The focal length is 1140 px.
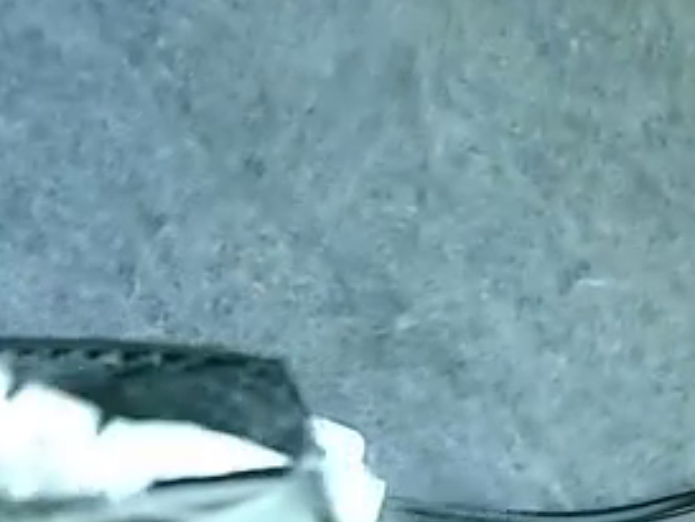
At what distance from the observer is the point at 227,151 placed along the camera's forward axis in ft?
0.957

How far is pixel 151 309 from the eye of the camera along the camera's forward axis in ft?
0.915

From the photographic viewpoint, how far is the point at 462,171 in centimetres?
29.7

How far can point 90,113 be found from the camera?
291 millimetres

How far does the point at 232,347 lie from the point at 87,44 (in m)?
0.080

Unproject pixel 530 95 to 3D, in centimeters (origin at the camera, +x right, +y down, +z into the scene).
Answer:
(4.8, -4.4, 30.5)

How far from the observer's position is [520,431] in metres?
0.279

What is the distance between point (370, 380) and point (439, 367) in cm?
1.7

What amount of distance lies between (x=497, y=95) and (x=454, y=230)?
0.039 metres

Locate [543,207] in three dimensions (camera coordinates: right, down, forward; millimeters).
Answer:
(50, -14, 296)

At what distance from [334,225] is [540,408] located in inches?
2.67

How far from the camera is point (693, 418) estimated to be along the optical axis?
283 millimetres

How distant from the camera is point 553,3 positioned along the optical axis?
0.313 m

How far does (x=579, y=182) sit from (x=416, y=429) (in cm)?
7.9

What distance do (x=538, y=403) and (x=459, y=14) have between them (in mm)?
105

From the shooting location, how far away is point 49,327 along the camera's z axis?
10.88 inches

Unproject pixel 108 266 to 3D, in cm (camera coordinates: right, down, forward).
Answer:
(-5.4, 0.2, 28.1)

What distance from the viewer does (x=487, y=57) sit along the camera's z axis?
1.005 feet
